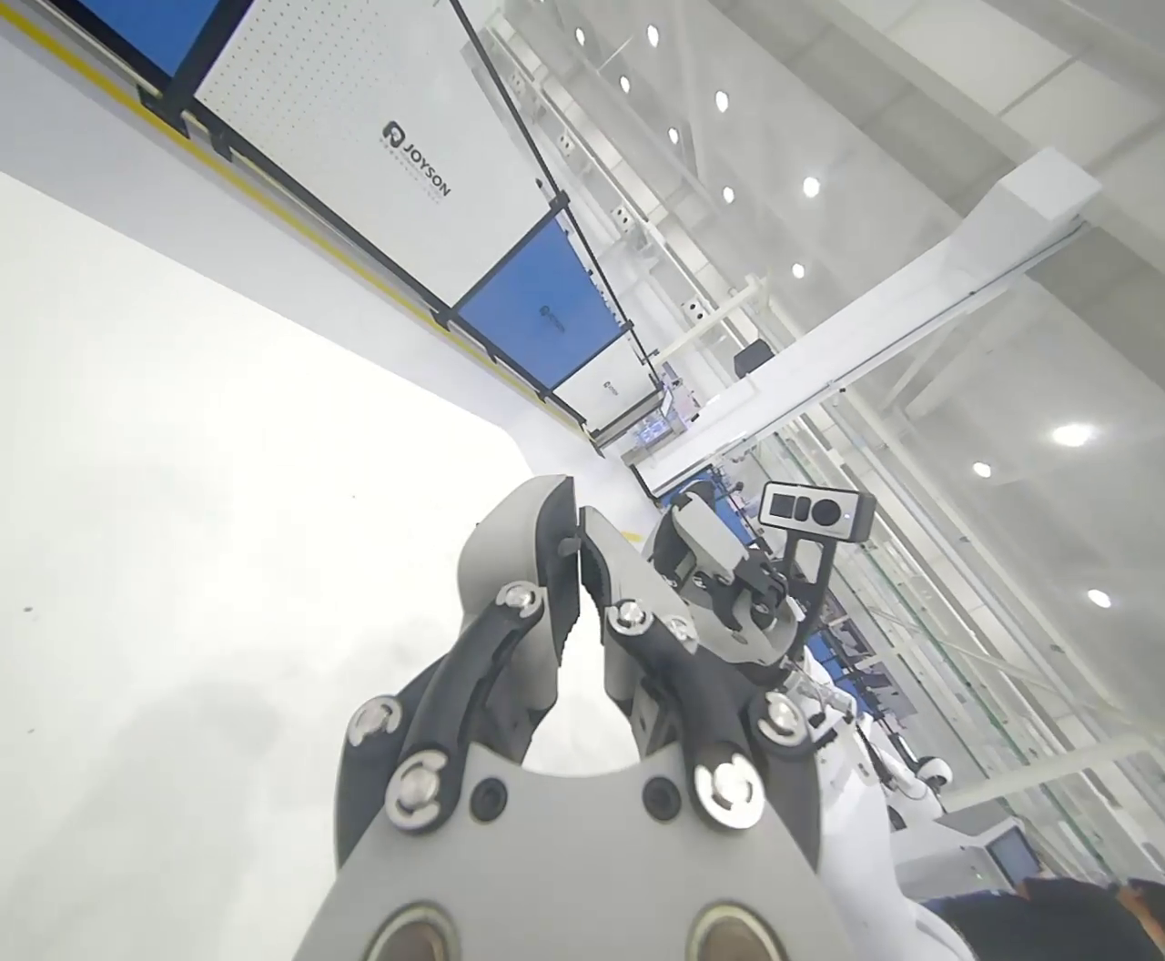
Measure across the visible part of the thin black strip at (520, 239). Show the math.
Real size ≈ 85.9 cm
Opposite edges: (452, 309), (566, 194)
Apparent size = √((566 − 452)² + (309 − 194)²) = 162 px
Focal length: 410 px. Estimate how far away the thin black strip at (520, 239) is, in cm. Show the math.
Depth = focal length × real size / apparent size = 410 × 85.9 / 162 = 217.4 cm
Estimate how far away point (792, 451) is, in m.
4.833
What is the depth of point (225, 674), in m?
0.212
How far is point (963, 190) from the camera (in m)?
2.365
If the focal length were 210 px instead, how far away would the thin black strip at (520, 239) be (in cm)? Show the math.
Depth = focal length × real size / apparent size = 210 × 85.9 / 162 = 111.4 cm
